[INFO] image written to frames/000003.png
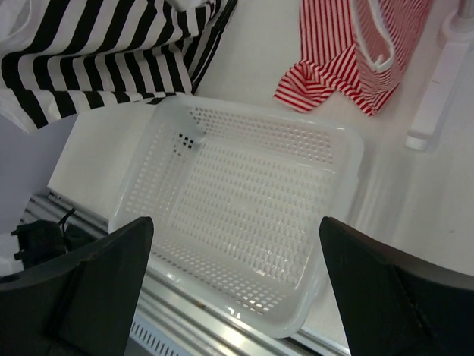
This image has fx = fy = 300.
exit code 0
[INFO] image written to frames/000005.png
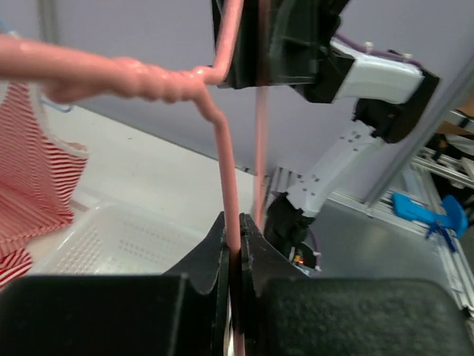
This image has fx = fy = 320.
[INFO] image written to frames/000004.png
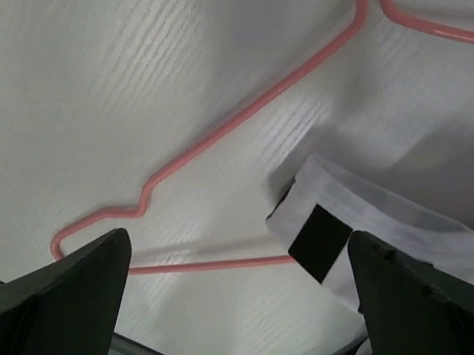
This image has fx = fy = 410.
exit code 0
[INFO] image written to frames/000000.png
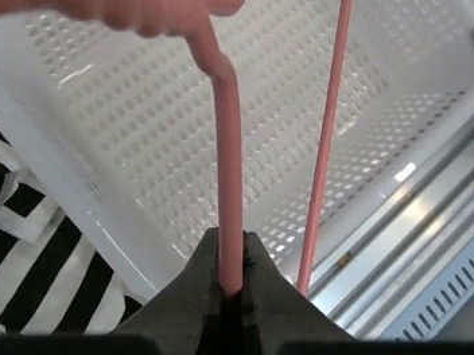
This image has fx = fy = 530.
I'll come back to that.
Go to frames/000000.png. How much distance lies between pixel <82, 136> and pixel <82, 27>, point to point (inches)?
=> 3.4 inches.
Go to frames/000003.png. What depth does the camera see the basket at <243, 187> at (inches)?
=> 20.0 inches.
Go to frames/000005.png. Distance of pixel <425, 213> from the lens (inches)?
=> 37.3 inches.
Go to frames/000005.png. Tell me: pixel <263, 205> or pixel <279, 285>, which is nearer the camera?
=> Pixel <279, 285>.
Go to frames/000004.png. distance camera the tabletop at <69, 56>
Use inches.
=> 6.9 inches.
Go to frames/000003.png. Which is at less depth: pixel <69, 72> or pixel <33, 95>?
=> Pixel <33, 95>.
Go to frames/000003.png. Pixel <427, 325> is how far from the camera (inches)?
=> 2.5 inches.
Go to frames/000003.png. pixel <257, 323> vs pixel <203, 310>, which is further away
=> Pixel <203, 310>.
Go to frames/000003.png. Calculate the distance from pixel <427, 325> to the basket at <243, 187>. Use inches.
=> 17.6 inches.
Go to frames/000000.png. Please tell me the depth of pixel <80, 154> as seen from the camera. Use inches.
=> 16.2 inches.
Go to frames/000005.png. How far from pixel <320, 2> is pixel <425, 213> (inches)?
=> 34.5 inches.
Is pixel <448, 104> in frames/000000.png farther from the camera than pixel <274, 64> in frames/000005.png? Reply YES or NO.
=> YES.
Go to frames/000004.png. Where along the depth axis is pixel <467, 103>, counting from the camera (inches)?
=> 6.6 inches.
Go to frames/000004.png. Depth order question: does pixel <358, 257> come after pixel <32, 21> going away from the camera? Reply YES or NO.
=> NO.
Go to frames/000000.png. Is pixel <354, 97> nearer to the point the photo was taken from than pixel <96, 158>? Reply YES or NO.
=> NO.
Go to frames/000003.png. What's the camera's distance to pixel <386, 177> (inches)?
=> 16.2 inches.
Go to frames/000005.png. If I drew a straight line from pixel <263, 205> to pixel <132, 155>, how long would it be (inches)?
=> 14.3 inches.
